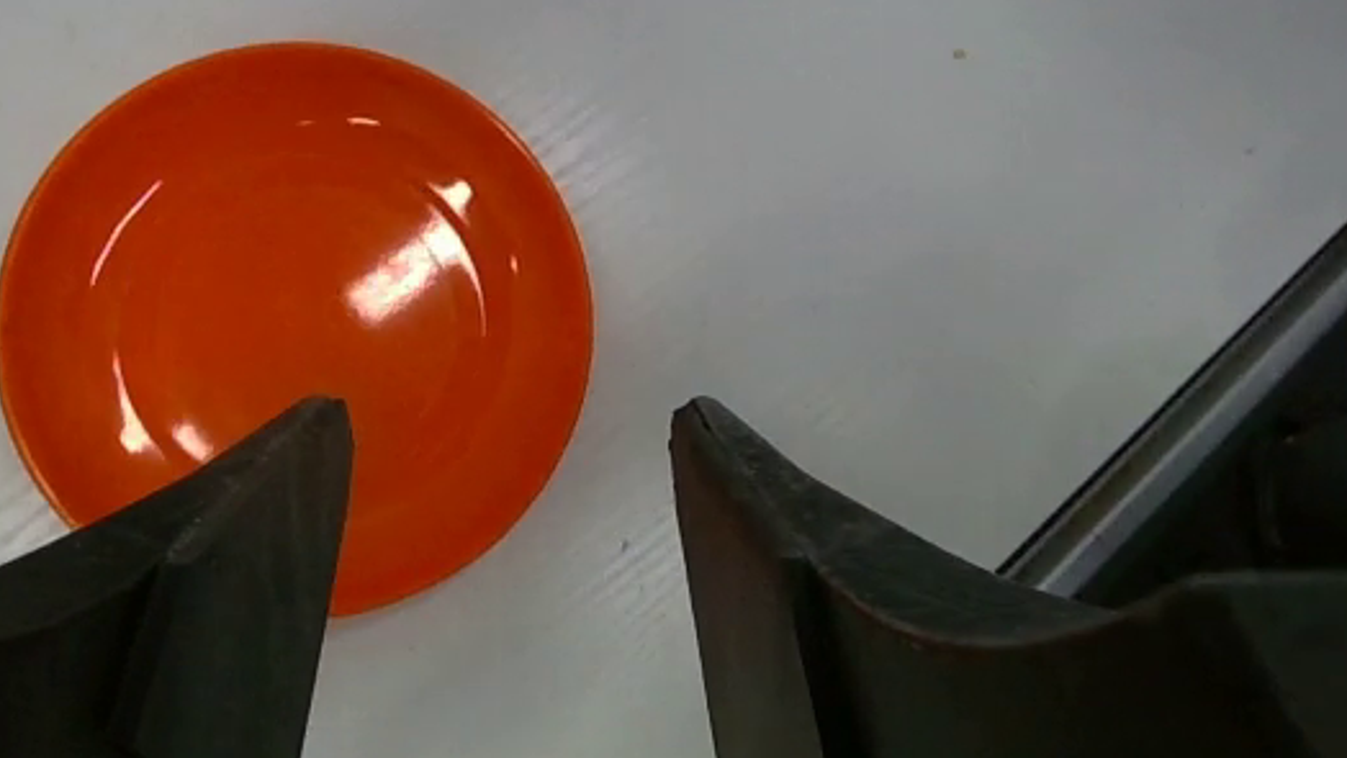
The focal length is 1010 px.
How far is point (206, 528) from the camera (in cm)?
9.5
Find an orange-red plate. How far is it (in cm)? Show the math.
Location: (294, 219)
Opposite edges: (21, 217), (578, 408)
Apparent size = sqrt((578 - 21)**2 + (408 - 217)**2) = 589 px
True size ~ 15.2 cm
Distance = focal length * true size / apparent size = 1010 * 15.2 / 589 = 26.1 cm
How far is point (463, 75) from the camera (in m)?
0.299
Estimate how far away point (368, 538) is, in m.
0.265
